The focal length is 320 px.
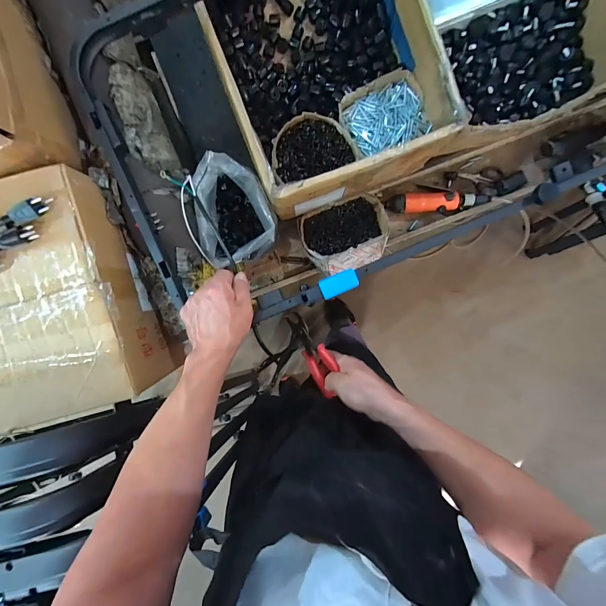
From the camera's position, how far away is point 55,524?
36.1 centimetres

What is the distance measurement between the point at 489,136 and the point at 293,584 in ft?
2.395

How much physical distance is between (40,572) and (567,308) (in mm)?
1650

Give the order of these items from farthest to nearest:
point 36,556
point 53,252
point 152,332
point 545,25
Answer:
1. point 545,25
2. point 152,332
3. point 53,252
4. point 36,556

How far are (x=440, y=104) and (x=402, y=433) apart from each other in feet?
1.804

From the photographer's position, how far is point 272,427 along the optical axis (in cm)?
71.7

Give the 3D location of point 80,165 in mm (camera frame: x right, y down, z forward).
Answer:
(-370, -229, 530)

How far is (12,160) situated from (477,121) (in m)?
0.797

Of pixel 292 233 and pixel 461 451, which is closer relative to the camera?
pixel 461 451

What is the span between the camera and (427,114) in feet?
1.960

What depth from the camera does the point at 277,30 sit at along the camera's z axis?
656 millimetres

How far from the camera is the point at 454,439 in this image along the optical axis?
0.408 metres

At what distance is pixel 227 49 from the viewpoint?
0.635 meters

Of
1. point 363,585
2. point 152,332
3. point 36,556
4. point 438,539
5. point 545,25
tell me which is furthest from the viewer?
point 545,25

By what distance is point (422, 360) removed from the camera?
1685 millimetres

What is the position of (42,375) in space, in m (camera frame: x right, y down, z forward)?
(-0.369, 0.102, 0.453)

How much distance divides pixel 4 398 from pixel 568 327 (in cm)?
170.6

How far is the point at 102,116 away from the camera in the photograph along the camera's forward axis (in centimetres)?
47.0

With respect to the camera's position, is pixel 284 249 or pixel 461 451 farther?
pixel 284 249

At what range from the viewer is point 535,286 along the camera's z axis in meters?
1.349

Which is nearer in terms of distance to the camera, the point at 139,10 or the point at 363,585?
the point at 363,585

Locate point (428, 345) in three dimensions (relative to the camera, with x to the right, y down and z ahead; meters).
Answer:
(0.653, 0.223, 1.656)

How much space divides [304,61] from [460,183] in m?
0.429
